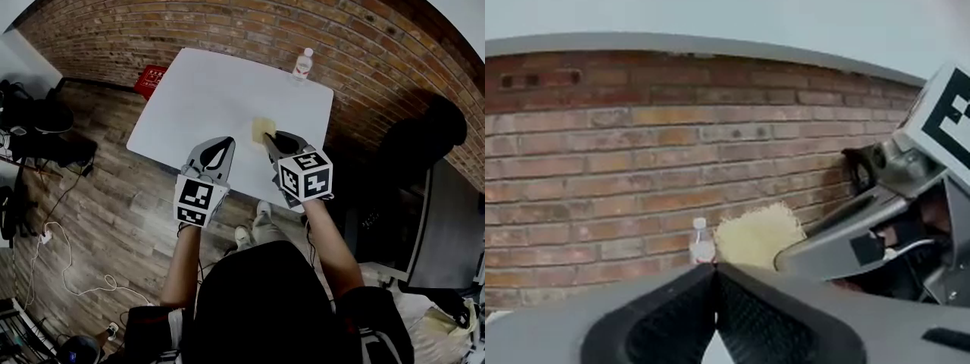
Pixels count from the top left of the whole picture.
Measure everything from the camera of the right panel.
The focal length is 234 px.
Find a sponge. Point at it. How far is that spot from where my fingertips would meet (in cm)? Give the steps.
Where the fingertips would meet: pixel (728, 256), depth: about 11.0 cm
Sponge: pixel (756, 235), depth: about 17.4 cm
Forward = object depth - fingertip depth = 17.4 - 11.0 = 6.4 cm
Right of the fingertips: about 2.6 cm
Down from the fingertips: about 1.4 cm
Distance = sqrt(forward^2 + right^2 + down^2) = sqrt(6.4^2 + 2.6^2 + 1.4^2) = 7.0 cm
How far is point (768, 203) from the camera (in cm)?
72.1
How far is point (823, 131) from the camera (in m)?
0.814
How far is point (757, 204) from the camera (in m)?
0.708
